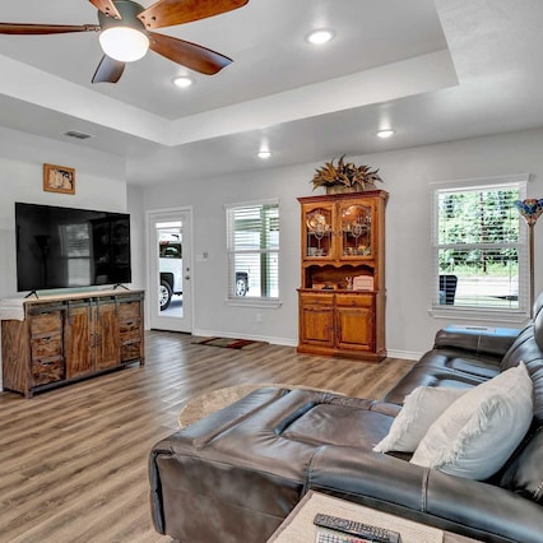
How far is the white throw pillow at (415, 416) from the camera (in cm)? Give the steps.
Edges: (373, 450), (469, 388)
True span ~ 38.6 cm
Span in pixels = sqrt((469 - 373)**2 + (450 - 388)**2) = 114 px
Focal length ~ 450 px
Distance = focal length * true span / span in pixels = 450 * 38.6 / 114 = 152.4 cm
